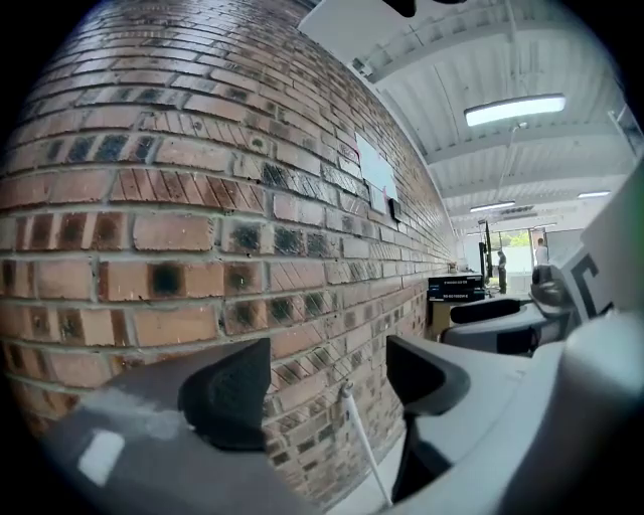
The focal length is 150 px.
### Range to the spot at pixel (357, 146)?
454 millimetres.

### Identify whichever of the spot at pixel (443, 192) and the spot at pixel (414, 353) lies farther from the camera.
The spot at pixel (443, 192).

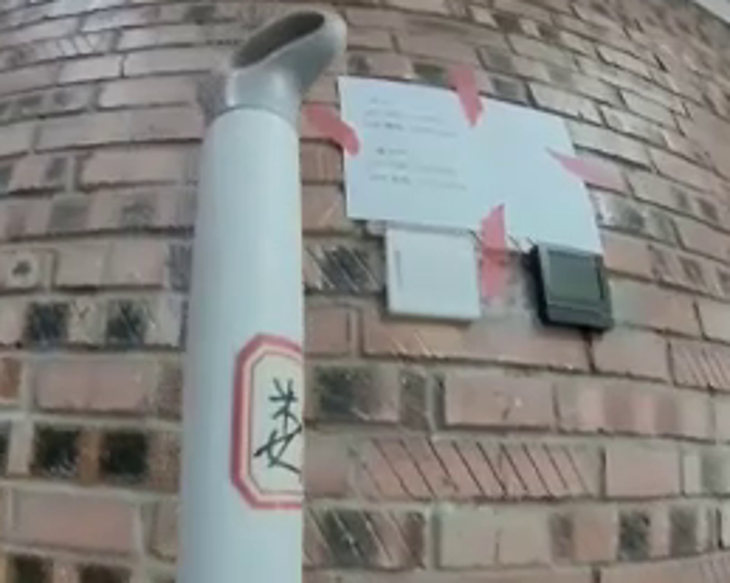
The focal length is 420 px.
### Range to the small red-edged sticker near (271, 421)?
83 millimetres.

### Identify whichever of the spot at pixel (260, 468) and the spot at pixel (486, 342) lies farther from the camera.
The spot at pixel (486, 342).

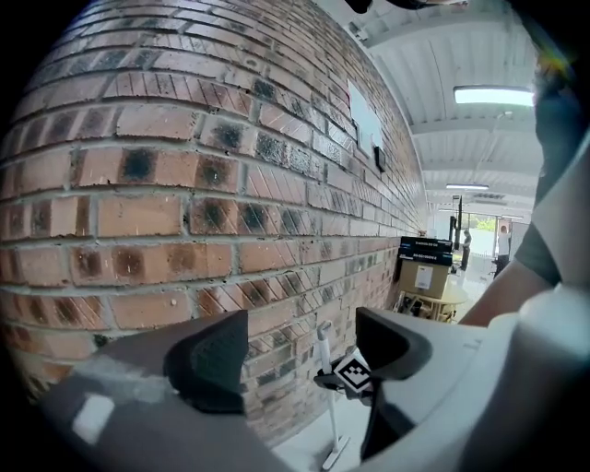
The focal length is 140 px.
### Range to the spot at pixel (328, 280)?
344 millimetres.

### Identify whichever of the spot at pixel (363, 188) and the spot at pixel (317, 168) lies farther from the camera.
The spot at pixel (363, 188).

